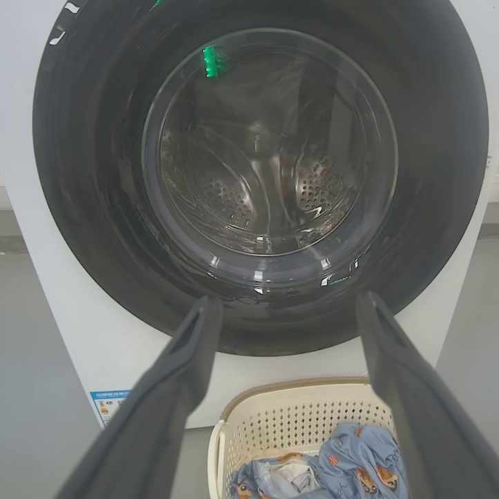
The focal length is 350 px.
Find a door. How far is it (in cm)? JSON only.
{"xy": [84, 173], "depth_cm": 34.0}
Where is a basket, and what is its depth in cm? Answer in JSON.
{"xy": [299, 416], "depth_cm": 54.4}
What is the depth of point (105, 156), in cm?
34.5
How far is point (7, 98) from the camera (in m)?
0.31
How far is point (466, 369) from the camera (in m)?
0.73
